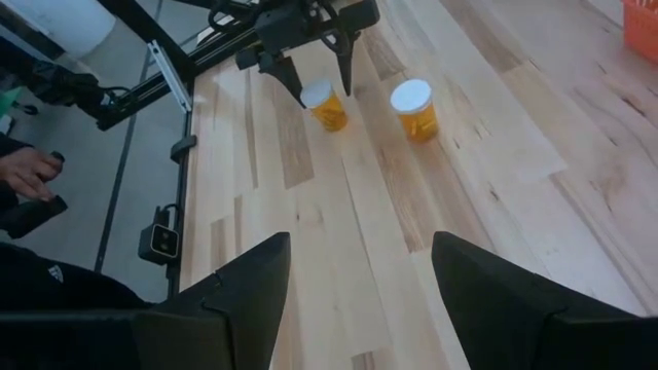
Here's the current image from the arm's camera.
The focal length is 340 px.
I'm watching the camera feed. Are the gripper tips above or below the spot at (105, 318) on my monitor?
above

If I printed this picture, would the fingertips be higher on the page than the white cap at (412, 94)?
no

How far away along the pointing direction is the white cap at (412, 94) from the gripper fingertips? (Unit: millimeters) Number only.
283

